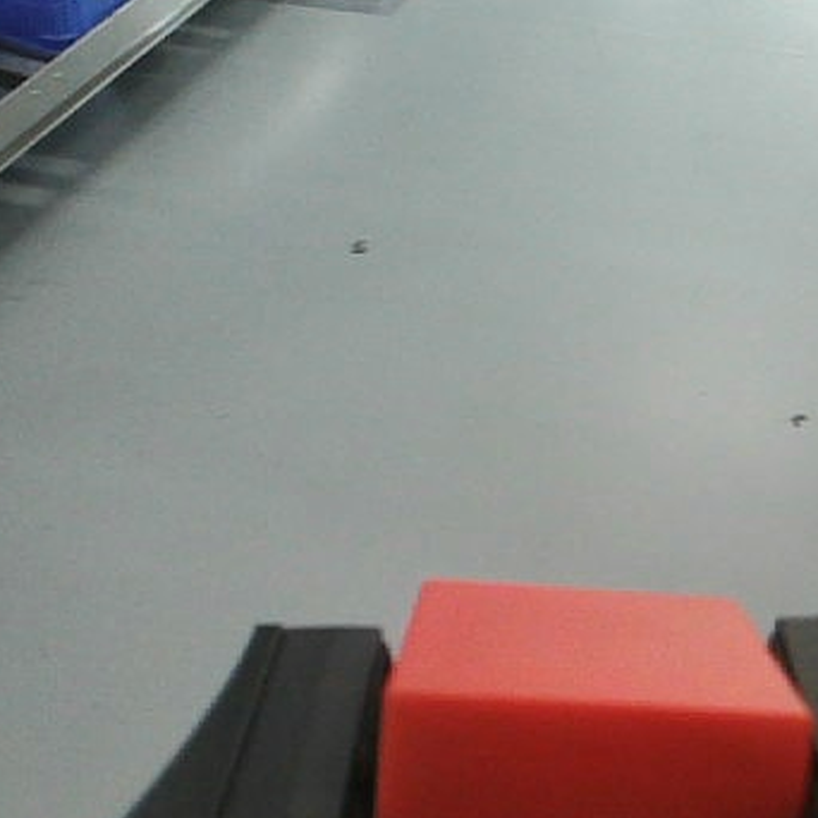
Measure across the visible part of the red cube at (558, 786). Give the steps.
Physical size ≈ 3.5 cm
Opposite edges: (379, 786), (807, 786)
Size in pixels = 807 - 379 = 428 px
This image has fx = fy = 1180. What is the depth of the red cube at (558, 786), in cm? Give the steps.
Depth = focal length × physical size / size in pixels = 1180 × 3.5 / 428 = 9.6 cm
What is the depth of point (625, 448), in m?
1.51
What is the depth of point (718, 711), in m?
0.10
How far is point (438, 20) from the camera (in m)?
2.38
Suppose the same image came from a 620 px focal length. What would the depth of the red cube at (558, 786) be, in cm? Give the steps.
Depth = focal length × physical size / size in pixels = 620 × 3.5 / 428 = 5.1 cm
